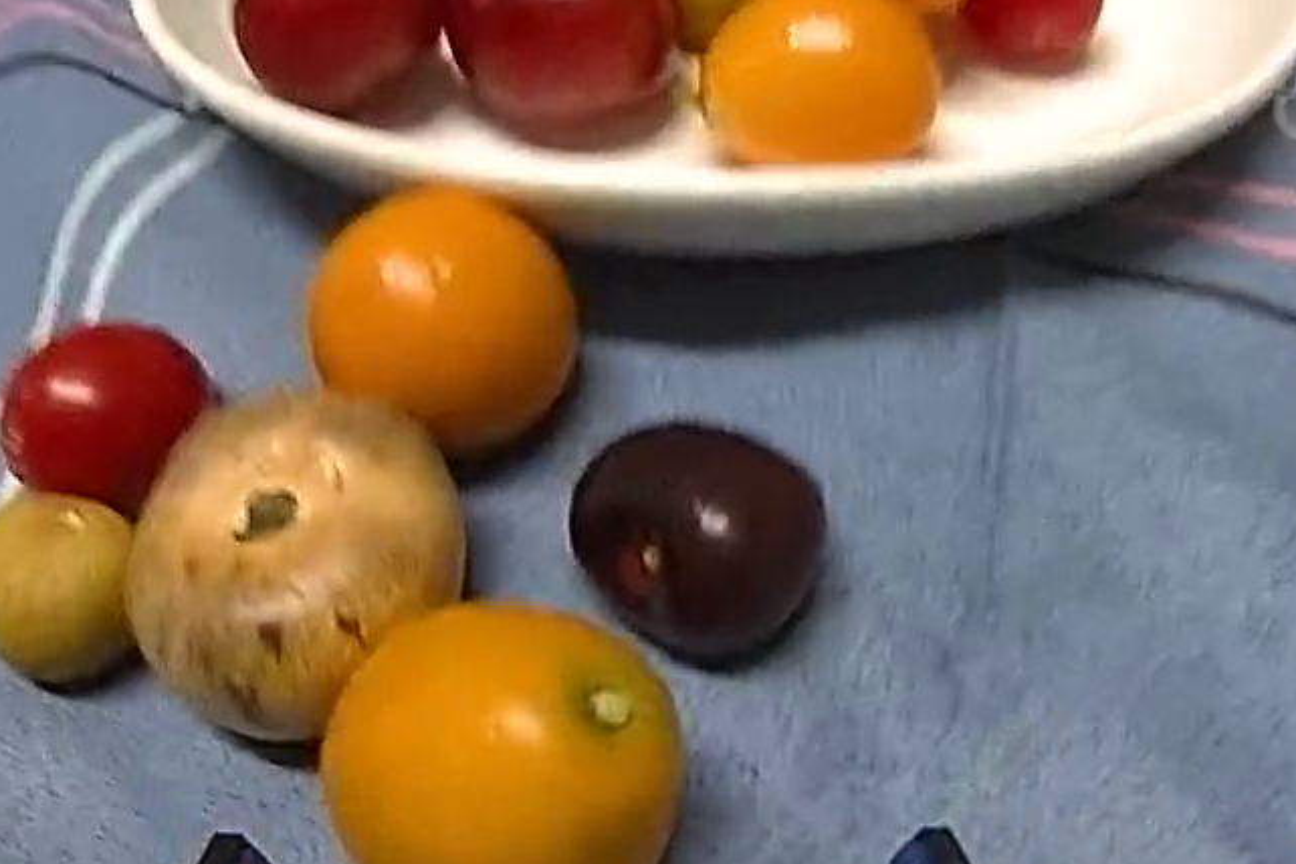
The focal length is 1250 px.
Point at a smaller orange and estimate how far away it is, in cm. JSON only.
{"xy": [443, 303], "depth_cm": 16.2}
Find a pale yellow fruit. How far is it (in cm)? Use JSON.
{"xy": [51, 560], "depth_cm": 15.3}
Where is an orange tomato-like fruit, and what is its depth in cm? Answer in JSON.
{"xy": [824, 67], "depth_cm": 18.4}
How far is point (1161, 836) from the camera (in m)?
0.14
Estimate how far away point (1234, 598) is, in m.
0.15
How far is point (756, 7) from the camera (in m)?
0.19
